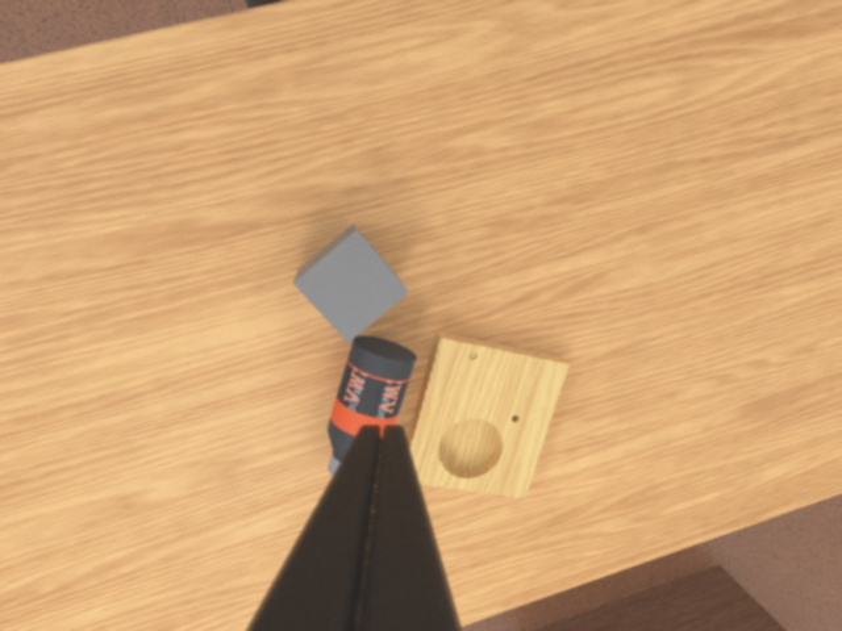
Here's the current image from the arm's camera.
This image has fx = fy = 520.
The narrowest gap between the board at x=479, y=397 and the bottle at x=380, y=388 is 1.7 cm.
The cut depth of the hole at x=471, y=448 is 1.5 cm.
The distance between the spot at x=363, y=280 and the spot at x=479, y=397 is 14.2 cm.
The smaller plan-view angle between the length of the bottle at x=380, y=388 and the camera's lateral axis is 72 deg.
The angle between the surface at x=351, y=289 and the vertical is 90 deg.
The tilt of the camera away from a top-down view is 17 deg.
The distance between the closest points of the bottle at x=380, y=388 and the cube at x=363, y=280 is 0.8 cm.
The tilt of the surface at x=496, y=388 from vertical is 90 deg.
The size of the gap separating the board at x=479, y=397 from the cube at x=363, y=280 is 5.2 cm.
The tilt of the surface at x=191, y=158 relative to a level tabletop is 0 deg.
